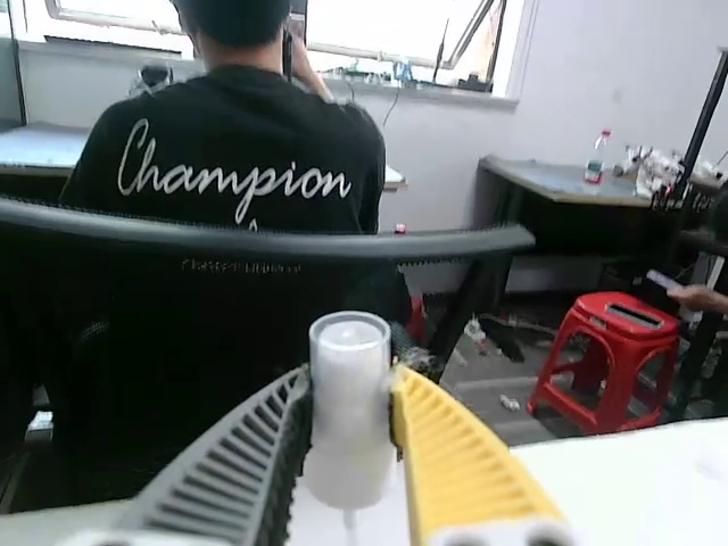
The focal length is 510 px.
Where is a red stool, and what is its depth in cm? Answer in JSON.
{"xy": [614, 342], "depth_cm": 152.4}
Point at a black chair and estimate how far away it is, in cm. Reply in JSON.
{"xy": [229, 243], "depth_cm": 37.7}
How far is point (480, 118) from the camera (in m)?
2.126
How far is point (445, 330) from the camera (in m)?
0.554
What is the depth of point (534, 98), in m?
2.149
